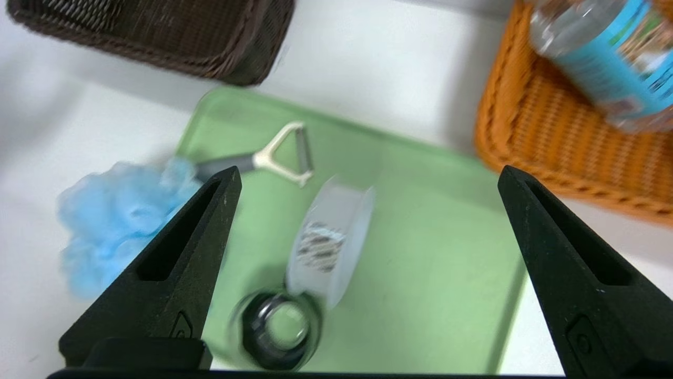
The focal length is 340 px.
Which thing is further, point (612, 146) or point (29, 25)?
point (29, 25)

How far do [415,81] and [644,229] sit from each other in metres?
0.263

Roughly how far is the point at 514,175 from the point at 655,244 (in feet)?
0.974

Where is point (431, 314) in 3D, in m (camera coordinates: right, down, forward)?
(0.086, 0.112, 0.317)

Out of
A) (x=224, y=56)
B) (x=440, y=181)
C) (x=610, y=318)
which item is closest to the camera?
(x=610, y=318)

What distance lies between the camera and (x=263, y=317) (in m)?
0.320

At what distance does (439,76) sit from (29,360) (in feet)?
1.757

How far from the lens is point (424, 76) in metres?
0.387

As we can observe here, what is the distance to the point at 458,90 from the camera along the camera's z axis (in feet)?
1.233

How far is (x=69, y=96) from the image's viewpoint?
452 mm

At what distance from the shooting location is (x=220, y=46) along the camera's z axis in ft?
1.410

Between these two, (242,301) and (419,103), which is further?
(419,103)

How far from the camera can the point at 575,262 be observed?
82 mm

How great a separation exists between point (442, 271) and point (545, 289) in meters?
0.237

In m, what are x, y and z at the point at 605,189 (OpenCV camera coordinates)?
(0.188, -0.003, 0.240)

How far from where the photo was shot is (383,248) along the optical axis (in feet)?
1.116

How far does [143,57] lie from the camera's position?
12.95 inches

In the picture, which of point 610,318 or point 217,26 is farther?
point 217,26

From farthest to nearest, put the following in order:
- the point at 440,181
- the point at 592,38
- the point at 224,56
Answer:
the point at 440,181 > the point at 224,56 > the point at 592,38

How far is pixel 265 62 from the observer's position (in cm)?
39.0

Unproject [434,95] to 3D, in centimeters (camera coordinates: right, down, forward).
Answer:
(10.5, -11.0, 37.9)

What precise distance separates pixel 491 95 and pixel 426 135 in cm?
9.6

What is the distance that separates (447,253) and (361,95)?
198mm
